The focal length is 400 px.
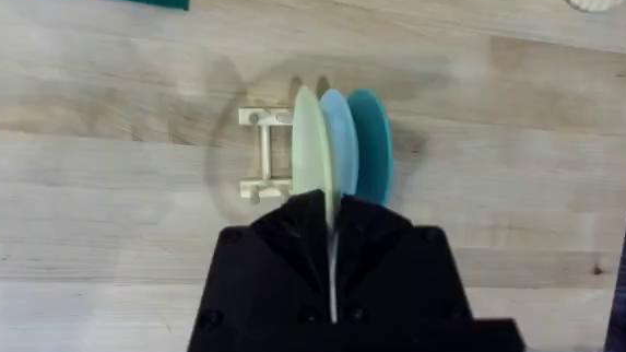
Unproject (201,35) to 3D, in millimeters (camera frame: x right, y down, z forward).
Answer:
(-100, -127, 364)

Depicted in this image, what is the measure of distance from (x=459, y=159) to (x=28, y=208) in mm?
414

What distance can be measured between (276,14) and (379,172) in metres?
0.184

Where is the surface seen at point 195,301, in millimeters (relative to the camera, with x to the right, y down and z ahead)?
(-116, 123, 398)

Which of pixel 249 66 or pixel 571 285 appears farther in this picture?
pixel 571 285

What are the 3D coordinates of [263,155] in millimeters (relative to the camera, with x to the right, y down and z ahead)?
(-46, -19, 380)

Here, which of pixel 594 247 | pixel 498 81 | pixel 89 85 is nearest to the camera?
pixel 89 85

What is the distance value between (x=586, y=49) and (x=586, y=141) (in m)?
0.100

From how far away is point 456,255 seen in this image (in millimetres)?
433

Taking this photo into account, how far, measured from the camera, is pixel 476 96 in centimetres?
41.1

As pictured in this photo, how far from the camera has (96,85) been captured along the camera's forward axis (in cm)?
35.8

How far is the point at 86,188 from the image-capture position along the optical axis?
14.55 inches

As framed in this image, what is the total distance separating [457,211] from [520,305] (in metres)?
0.143

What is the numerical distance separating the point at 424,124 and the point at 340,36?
0.399 ft

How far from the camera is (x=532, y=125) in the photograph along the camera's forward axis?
1.392 ft

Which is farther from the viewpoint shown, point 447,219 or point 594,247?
point 594,247

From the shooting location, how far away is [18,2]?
1.119 ft

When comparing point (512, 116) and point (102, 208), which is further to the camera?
point (512, 116)

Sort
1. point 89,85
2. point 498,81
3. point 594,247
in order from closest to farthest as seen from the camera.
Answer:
point 89,85 → point 498,81 → point 594,247

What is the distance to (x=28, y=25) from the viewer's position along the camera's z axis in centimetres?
34.5

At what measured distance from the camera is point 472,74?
40.6cm

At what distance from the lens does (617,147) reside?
0.444 meters

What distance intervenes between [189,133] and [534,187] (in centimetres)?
37.0
